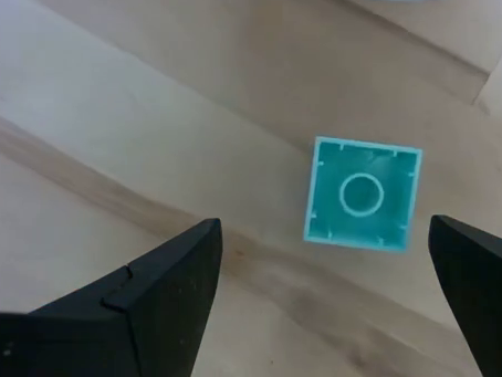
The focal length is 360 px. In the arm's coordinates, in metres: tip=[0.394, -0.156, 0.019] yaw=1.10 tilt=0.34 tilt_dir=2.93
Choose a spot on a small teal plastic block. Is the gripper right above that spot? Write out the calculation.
Small teal plastic block: pixel (364, 171)
Spot straight below the gripper: (334, 236)
Error right in the picture ~ 0.009 m
Error up in the picture ~ 0.020 m
Picture right, in the arm's axes = (cos(yaw), sin(yaw)) = (cos(1.10), sin(1.10)) = (0.454, 0.891)
Picture up, in the arm's axes = (-sin(yaw), cos(yaw)) = (-0.891, 0.454)
Move = error right * picture right + error up * picture up = 0.009 * (0.454, 0.891) + 0.020 * (-0.891, 0.454) = (-0.014, 0.017) m
New position = tip + move = (0.394, -0.156) + (-0.014, 0.017) = (0.380, -0.139) m
Length of the move = sqrt((-0.014)**2 + 0.017**2) = 0.022 m
Lined up (within 0.02 m)? 0.022 >= 0.02, so no
